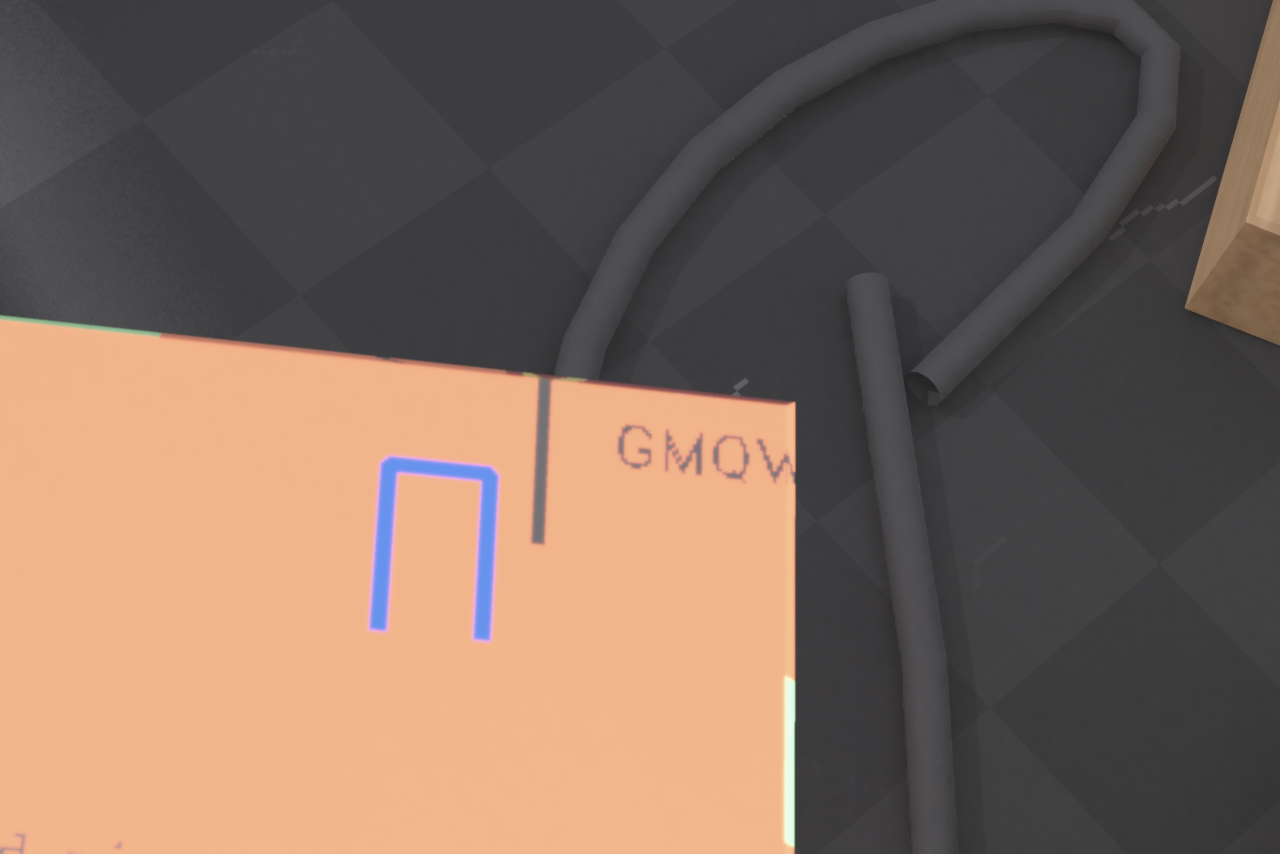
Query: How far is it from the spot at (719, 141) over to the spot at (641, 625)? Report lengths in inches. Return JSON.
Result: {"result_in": 9.3}
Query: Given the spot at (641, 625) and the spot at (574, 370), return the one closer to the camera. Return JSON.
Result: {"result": "spot at (641, 625)"}
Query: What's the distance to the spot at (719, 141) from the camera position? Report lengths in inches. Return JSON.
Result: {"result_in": 17.5}
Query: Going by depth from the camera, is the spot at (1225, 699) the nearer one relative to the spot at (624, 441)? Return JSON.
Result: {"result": false}
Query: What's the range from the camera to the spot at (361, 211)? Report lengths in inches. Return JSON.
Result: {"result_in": 17.1}
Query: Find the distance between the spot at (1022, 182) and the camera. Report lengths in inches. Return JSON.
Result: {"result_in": 18.0}
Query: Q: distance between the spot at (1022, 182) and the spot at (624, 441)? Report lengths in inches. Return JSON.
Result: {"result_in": 9.8}
